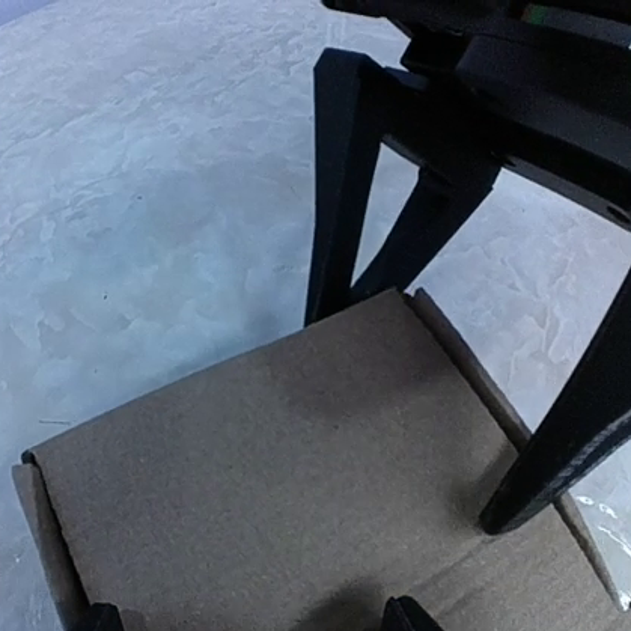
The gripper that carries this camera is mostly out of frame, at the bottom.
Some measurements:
the brown cardboard box at pixel (300, 482) side relative to gripper (left/right) ... right
Image vertical correction to aim the gripper at the brown cardboard box at pixel (300, 482) ... up
the brown cardboard box at pixel (300, 482) depth value ... 11 centimeters
